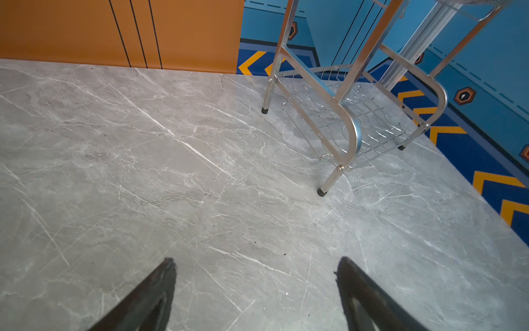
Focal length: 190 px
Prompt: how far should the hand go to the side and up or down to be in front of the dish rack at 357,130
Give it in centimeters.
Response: 13.9 right and 0.8 up

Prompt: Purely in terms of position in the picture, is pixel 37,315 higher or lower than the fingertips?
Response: lower

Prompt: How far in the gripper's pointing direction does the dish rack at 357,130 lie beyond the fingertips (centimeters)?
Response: 19.0

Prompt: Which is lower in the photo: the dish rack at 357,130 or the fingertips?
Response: the fingertips

